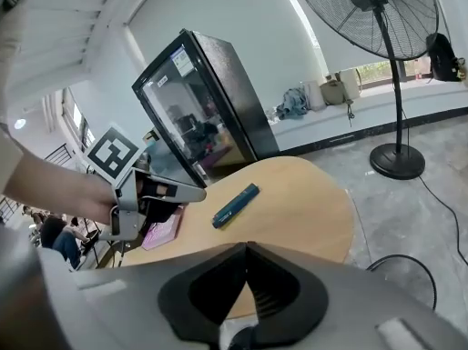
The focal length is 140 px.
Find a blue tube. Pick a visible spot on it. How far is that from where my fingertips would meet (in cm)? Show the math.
Where the fingertips would meet: pixel (237, 242), depth ≈ 10.7 cm
Blue tube: pixel (236, 206), depth ≈ 38.6 cm
Forward = object depth - fingertip depth = 38.6 - 10.7 = 27.9 cm
Right of the fingertips ≈ -2.0 cm
Down from the fingertips ≈ 3.0 cm
Straight-line distance = sqrt(forward^2 + right^2 + down^2) = sqrt(27.9^2 + (-2.0)^2 + 3.0^2) = 28.1 cm
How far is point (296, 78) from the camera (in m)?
1.108
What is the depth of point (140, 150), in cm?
15.6
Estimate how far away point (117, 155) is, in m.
0.138
